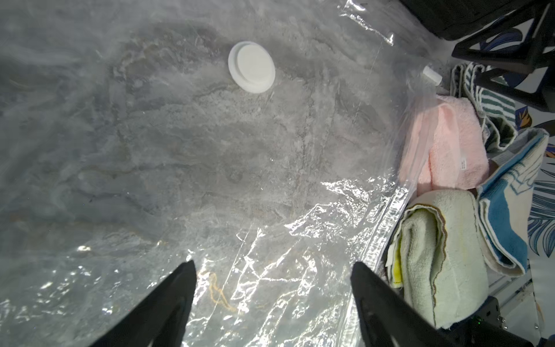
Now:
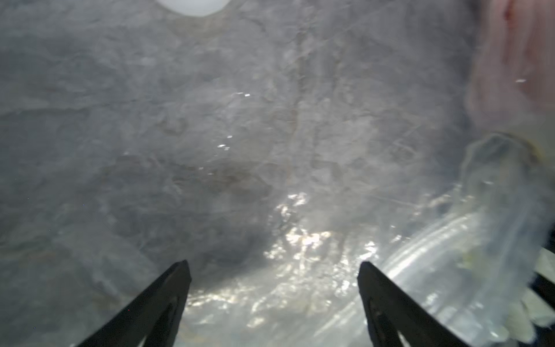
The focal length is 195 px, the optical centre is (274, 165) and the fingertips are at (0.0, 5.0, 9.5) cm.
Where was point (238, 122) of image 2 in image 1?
[267, 178]
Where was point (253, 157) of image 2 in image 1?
[273, 199]
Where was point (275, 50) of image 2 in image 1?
[290, 141]
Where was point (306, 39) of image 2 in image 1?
[307, 135]
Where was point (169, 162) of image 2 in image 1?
[229, 198]
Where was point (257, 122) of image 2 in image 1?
[277, 179]
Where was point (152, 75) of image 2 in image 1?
[228, 150]
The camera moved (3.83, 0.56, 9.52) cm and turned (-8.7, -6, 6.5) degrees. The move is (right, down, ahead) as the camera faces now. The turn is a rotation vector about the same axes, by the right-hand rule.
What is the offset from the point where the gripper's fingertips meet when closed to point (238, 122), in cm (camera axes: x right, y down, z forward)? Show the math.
Same point in image 1: (267, 178)
Lens distortion: small
Without the rotation = (267, 178) rotated by (8.7, 6, -6.5) degrees = (287, 148)
Disparity in x = 287 - 238 = 49 px
Pixels from centre = 287 - 274 = 13 px
Depth = (focal length × move right - pixels from centre × move ahead) / disparity = (195 × 3.83 - 13 × 9.52) / 49 = (746.85 - 123.76) / 49 = 623.09 / 49 = 12.7 cm
Right of the camera ≈ -2.3 cm
Down from the camera ≈ -2.6 cm
From the fingertips = (right, down, depth) - fingertips = (-2.3, -2.6, 12.7) - (0.0, 5.0, 9.5) = (-2.3, -7.6, 3.2) cm
If I closed now, would that point be between the fingertips? no
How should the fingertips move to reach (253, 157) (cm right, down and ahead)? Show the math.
Same point in image 1: (273, 199)
Lens distortion: small
Without the rotation = (273, 199) rotated by (8.7, 6, -6.5) degrees = (296, 168)
Disparity in x = 296 - 253 = 43 px
Pixels from centre = 296 - 274 = 22 px
Depth = (focal length × move right - pixels from centre × move ahead) / disparity = (195 × 3.83 - 22 × 9.52) / 43 = (746.85 - 209.44) / 43 = 537.41 / 43 = 12.5 cm
Right of the camera = (x - centre x) × depth / focal length = (253 - 274) × 12.5 / 195 = -1.3 cm
Down from the camera = (y - centre y) × depth / focal length = (157 - 165) × 12.5 / 195 = -0.5 cm
From the fingertips = (right, down, depth) - fingertips = (-1.3, -0.5, 12.5) - (0.0, 5.0, 9.5) = (-1.3, -5.5, 3.0) cm
If I closed now, would that point be between the fingertips? no
